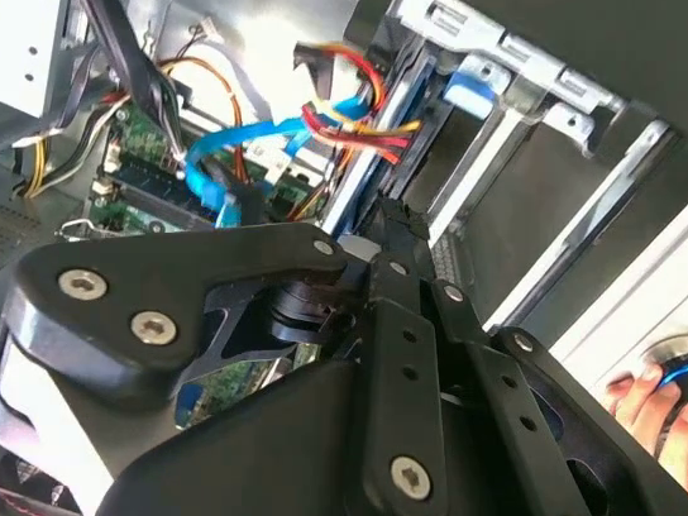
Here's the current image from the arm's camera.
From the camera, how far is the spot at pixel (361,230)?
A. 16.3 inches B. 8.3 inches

B

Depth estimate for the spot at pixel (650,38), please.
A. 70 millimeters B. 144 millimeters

B

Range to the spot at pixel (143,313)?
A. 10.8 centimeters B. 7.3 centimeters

B

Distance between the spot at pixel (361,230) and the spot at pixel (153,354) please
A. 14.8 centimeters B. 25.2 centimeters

A

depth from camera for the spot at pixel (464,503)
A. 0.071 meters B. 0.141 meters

A

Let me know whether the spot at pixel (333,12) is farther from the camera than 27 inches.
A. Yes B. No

B

